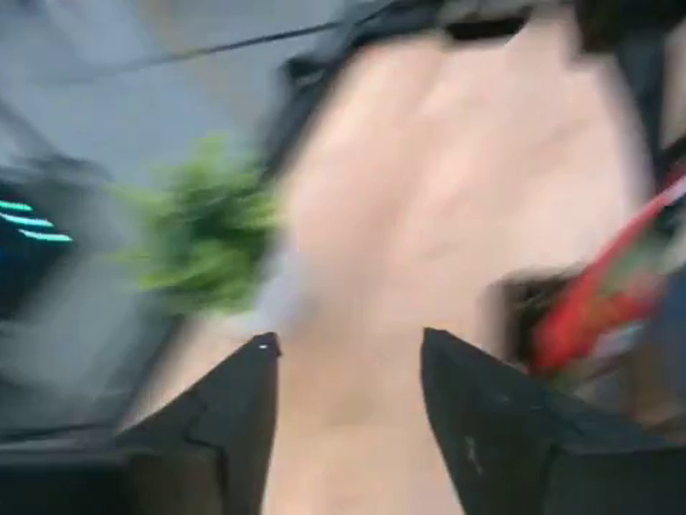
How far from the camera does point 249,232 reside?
284mm

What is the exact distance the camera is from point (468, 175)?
405mm

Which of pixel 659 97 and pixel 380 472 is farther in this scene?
pixel 380 472

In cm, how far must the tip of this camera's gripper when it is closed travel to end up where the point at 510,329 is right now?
14.9

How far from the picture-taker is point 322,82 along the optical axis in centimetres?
55.9

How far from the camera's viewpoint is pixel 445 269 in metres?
0.356

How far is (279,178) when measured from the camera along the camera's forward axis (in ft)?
1.629

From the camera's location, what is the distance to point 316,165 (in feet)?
1.626

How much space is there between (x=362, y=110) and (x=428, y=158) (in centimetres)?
12.5

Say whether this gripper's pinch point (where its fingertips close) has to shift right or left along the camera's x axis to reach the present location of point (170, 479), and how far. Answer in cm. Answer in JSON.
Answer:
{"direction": "left", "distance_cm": 1.7}

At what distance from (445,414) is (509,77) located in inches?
17.42

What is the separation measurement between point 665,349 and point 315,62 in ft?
1.566

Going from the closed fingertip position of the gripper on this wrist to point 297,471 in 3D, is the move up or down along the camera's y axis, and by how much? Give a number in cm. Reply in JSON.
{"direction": "down", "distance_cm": 12.1}

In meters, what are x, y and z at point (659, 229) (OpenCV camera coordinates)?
(0.100, -0.009, 0.155)

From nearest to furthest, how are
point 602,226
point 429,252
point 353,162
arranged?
point 602,226 < point 429,252 < point 353,162

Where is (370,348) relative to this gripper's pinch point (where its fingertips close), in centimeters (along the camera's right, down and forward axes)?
(1.9, 4.6, 22.8)

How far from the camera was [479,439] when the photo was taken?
3.07 inches

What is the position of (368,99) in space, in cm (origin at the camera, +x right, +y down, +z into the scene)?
(2.7, -17.9, 53.0)

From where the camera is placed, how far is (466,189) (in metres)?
0.395

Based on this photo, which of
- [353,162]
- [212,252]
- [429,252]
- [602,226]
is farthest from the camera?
[353,162]

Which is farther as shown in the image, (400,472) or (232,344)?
(232,344)

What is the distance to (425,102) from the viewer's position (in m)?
0.487

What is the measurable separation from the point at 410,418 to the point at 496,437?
0.776 ft

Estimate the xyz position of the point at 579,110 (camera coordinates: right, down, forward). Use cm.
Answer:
(19.4, -12.1, 39.9)

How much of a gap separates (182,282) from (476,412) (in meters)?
0.239

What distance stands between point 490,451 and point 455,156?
14.83 inches

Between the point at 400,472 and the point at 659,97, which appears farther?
the point at 400,472
